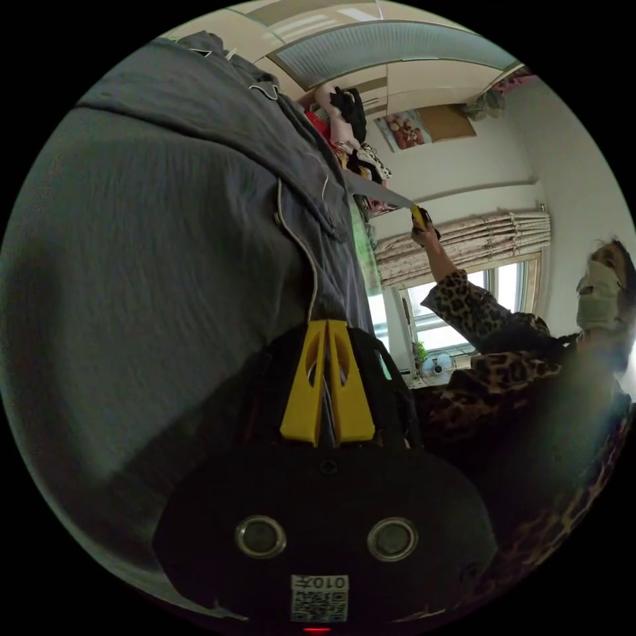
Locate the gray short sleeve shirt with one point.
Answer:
(152,265)

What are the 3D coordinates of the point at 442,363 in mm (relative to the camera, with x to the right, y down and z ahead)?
(1785, 558, 2351)

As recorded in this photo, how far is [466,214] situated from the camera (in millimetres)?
1522

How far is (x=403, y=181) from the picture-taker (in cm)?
166.6

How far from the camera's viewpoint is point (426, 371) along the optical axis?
100.15 inches

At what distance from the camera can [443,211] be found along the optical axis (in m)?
1.622

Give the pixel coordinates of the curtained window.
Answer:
(509, 286)

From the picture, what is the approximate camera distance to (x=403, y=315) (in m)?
2.618

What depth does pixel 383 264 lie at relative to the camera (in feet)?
6.604

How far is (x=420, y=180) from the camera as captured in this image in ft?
5.210

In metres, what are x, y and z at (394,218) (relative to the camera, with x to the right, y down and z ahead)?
(0.875, -1.254, 1.878)

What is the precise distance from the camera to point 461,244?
5.226 feet
